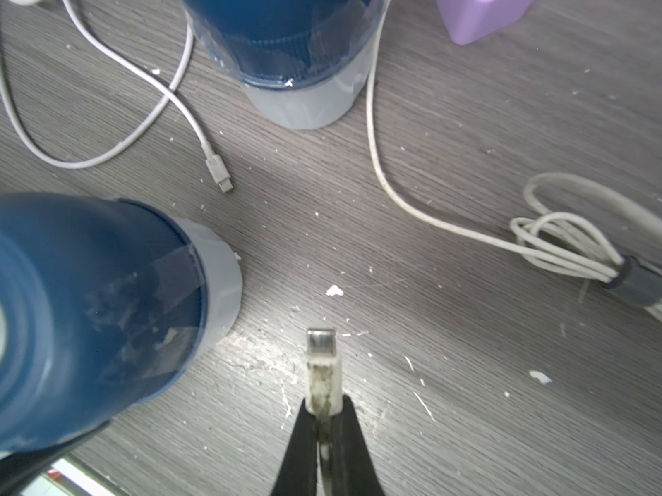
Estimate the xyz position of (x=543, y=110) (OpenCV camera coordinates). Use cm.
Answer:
(12.9, -7.8, 17.0)

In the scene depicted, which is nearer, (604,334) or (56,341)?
(56,341)

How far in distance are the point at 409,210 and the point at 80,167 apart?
23.7 cm

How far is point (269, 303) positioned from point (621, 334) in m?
0.215

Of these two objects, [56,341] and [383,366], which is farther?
[383,366]

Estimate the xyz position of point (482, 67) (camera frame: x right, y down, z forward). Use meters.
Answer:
(0.094, -0.105, 0.174)

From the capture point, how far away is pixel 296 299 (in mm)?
186

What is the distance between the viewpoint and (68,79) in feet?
0.681

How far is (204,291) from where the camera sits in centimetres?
13.7

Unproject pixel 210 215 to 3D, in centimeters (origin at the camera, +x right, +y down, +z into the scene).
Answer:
(-8.4, -2.1, 19.3)

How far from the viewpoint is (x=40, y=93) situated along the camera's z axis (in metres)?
0.210

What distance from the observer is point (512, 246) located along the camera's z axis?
0.164 meters

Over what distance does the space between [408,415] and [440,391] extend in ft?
0.081

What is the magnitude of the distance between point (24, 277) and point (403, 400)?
185mm

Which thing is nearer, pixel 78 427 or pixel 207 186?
pixel 78 427

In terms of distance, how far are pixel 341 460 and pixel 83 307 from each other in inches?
3.41

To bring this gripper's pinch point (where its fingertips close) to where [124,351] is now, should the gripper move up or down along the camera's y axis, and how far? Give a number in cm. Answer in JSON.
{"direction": "up", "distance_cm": 1.8}

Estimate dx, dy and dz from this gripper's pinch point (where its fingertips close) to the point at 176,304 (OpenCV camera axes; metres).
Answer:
(-0.065, -0.029, 0.022)

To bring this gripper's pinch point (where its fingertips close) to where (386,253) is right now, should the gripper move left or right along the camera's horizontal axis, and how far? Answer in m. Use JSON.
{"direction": "right", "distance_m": 0.035}

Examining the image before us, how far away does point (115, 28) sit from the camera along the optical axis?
8.03 inches

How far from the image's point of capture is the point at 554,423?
166 millimetres

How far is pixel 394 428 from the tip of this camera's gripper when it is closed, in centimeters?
10.8

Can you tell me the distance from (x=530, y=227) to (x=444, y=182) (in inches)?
2.19

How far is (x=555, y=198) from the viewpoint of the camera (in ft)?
0.553

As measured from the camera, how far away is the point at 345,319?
18.2cm
